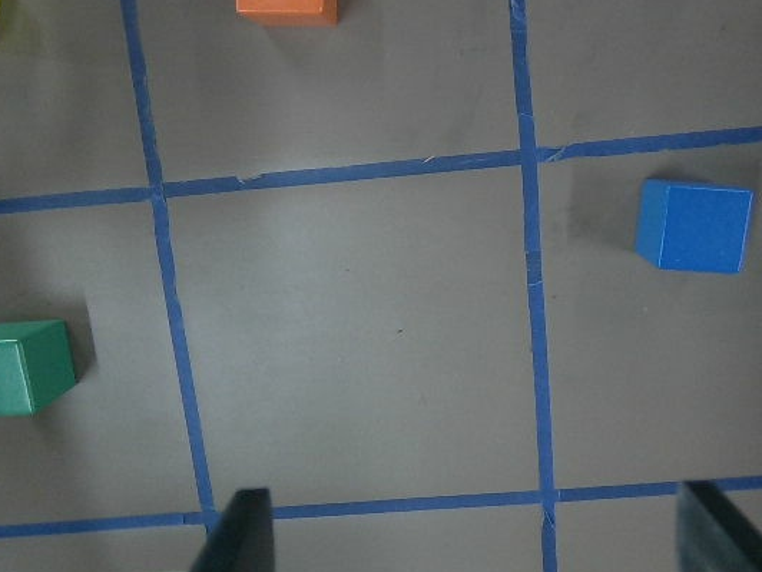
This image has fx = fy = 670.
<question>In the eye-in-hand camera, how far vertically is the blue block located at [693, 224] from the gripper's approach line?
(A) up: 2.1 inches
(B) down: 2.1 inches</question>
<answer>A</answer>
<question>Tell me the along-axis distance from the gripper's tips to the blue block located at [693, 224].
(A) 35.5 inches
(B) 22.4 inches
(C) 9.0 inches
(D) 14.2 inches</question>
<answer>C</answer>
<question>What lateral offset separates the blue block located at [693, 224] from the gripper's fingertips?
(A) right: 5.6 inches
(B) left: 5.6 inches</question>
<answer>A</answer>
